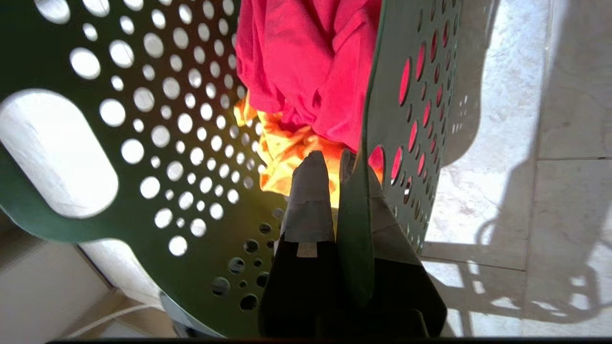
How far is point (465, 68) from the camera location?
0.372 meters

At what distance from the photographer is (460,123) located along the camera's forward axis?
0.413 meters

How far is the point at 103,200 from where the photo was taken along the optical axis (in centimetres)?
107.3

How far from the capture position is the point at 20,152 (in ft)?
3.915

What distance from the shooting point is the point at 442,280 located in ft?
1.929
